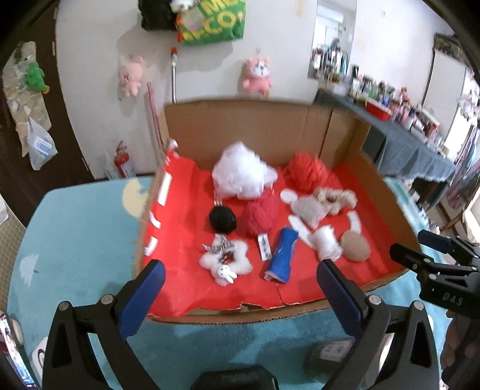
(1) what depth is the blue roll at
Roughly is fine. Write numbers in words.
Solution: Twenty-one centimetres
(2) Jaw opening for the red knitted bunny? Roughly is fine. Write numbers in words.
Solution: Five centimetres
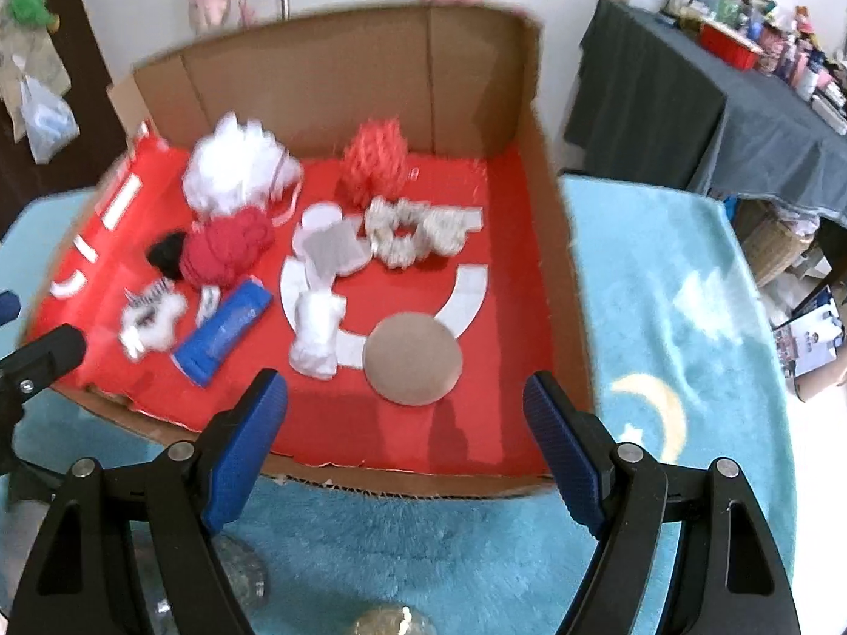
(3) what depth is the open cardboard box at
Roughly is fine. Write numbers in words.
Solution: Eighteen centimetres
